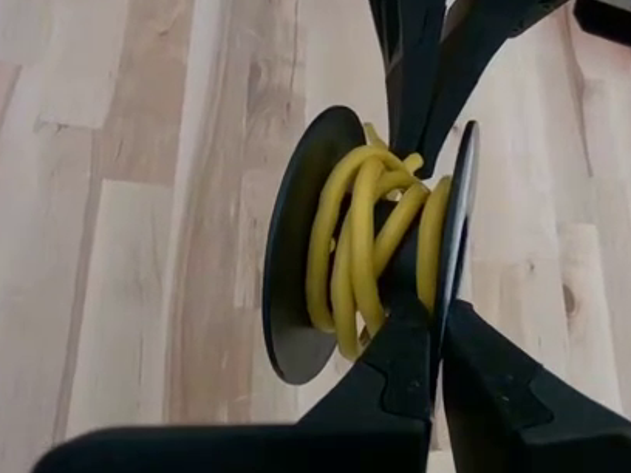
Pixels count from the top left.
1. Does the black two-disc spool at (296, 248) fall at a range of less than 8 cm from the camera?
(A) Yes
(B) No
B
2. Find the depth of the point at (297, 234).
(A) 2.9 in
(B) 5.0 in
B
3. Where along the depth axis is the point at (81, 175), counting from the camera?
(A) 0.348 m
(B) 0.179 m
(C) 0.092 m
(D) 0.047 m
A
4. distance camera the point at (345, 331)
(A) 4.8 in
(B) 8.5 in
A
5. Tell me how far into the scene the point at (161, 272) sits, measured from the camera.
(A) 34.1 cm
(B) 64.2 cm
A
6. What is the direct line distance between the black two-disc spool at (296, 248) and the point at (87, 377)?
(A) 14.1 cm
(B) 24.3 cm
B
